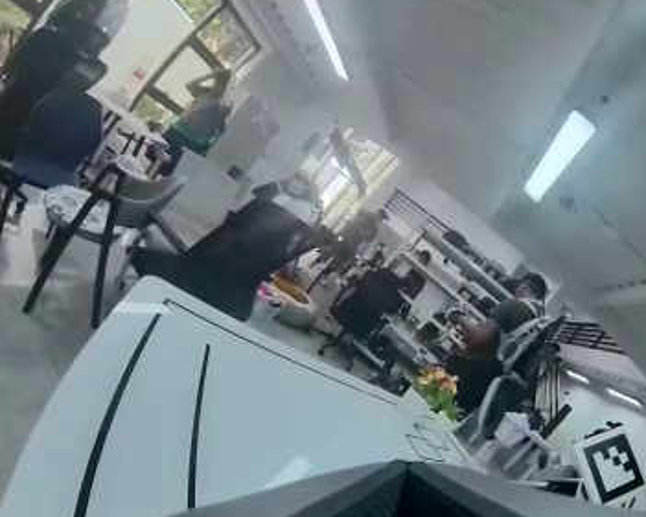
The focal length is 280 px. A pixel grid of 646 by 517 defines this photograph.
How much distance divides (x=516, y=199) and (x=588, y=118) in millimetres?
1984

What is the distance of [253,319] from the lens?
2.406m

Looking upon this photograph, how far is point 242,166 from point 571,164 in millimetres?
4338

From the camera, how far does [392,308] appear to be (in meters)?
3.084

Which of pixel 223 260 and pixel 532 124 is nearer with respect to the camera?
pixel 223 260

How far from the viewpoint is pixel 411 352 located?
2.478 meters

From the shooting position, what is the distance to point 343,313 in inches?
117.50

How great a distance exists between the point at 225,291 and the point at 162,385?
3.335 feet

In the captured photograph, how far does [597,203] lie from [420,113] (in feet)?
7.407

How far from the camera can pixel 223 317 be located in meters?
0.481

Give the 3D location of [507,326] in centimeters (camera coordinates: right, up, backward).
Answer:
(119.8, -40.8, -152.2)

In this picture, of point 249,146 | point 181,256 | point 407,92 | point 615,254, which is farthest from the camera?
point 249,146

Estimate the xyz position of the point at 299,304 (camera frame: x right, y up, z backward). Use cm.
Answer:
(-24.2, -44.3, -276.8)

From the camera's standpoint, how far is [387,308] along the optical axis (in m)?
3.062

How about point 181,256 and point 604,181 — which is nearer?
point 181,256

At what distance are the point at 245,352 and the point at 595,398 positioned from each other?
6127 mm

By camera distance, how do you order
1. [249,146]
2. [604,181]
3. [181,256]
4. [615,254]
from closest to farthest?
[181,256]
[604,181]
[615,254]
[249,146]

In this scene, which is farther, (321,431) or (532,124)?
(532,124)

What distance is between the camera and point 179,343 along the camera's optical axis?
34.5 cm

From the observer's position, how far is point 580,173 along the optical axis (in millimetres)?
1834

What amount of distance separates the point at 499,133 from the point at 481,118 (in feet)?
0.782

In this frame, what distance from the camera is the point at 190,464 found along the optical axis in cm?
19.6

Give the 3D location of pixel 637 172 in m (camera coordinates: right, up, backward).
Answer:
(2.206, 0.850, -1.277)
